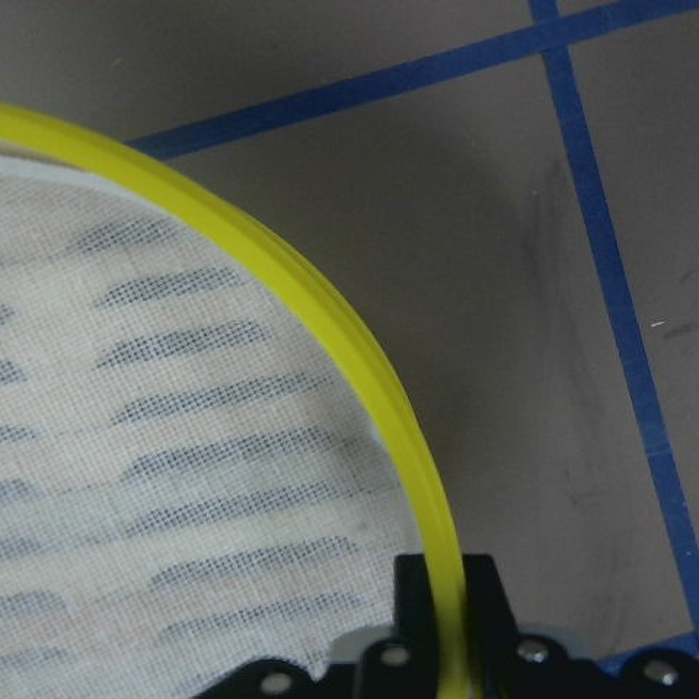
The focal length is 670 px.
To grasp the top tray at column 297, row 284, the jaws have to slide left.
